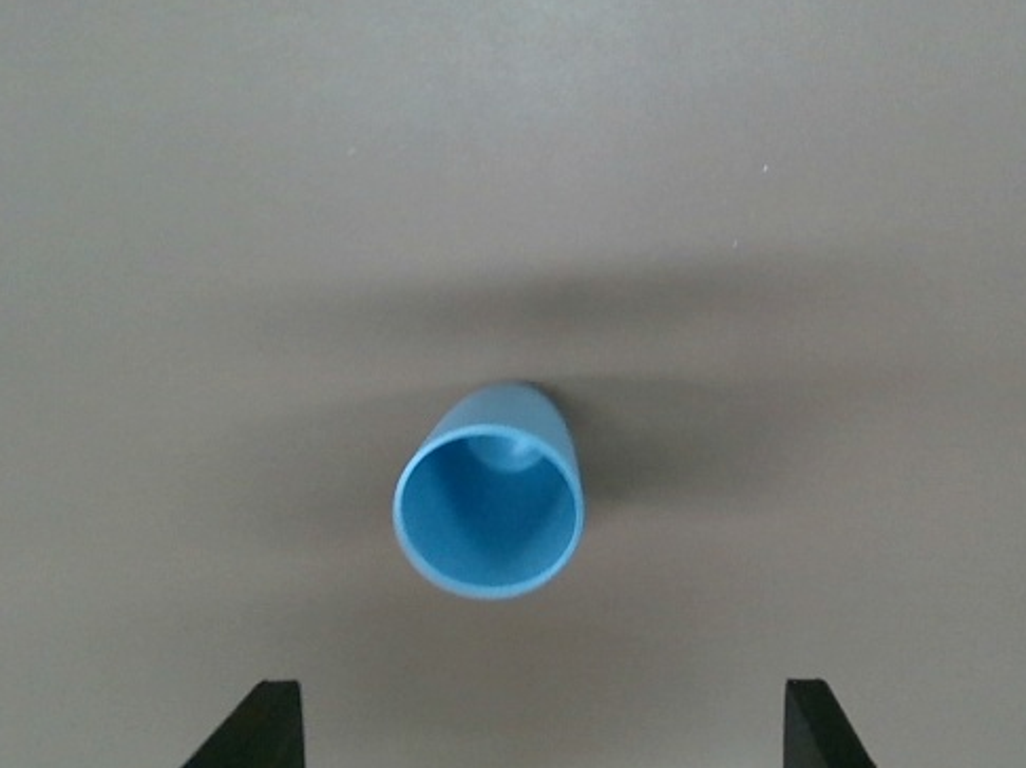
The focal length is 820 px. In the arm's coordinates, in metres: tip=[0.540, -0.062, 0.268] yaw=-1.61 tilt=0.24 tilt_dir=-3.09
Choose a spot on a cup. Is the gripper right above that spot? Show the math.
Cup: pixel (492, 507)
Where the gripper would land: (564, 340)
Offset right in the image ≈ -0.039 m
Offset up in the image ≈ -0.082 m
Image right, in the arm's axes = (cos(yaw), sin(yaw)) = (cos(-1.61), sin(-1.61)) = (-0.039, -0.999)
Image up, in the arm's axes = (-sin(yaw), cos(yaw)) = (0.999, -0.039)
Move = offset right * image right + offset up * image up = -0.039 * (-0.039, -0.999) + (-0.082) * (0.999, -0.039) = (-0.080, 0.042) m
Goal = tip + move = (0.540, -0.062) + (-0.080, 0.042) = (0.460, -0.020) m
Distance to move = sqrt((-0.080)^2 + 0.042^2) = 0.090 m
Lined up (within 0.02 m)? 0.090 >= 0.02, so no
